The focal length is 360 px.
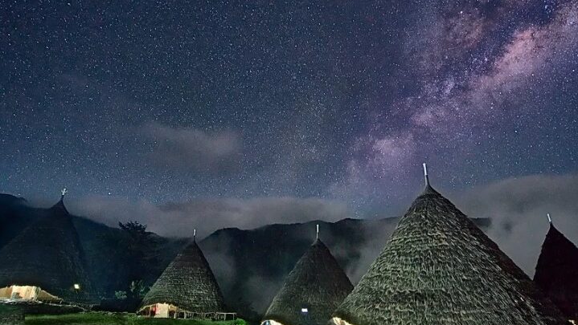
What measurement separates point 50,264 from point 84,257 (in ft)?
12.3

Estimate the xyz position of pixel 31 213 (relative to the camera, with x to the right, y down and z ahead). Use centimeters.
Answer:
(-4872, 978, 7165)

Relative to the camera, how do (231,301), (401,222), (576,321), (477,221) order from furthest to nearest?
1. (477,221)
2. (231,301)
3. (576,321)
4. (401,222)

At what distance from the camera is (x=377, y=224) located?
257 ft

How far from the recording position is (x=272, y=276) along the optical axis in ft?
225

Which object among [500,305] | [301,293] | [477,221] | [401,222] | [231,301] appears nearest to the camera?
[500,305]

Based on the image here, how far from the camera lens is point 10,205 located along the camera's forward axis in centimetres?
7298

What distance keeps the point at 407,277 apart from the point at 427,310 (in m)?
1.50

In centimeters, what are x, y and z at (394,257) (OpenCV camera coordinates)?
(415, 373, 1426)

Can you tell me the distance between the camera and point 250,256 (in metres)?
74.6

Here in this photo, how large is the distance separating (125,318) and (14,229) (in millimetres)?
56777

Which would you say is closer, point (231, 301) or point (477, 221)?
point (231, 301)

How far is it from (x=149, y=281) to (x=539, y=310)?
4358cm

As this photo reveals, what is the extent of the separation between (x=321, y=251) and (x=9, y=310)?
18.2 m

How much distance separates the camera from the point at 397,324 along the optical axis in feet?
39.3

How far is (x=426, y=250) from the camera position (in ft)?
44.3

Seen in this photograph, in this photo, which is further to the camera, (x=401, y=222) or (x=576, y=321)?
(x=576, y=321)

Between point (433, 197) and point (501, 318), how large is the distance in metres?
5.79

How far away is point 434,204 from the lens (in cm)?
1537

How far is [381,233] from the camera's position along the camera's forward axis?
7405 centimetres

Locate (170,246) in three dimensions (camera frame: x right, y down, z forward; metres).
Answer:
(-25.92, 18.52, 81.70)

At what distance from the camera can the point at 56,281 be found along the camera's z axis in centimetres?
2481
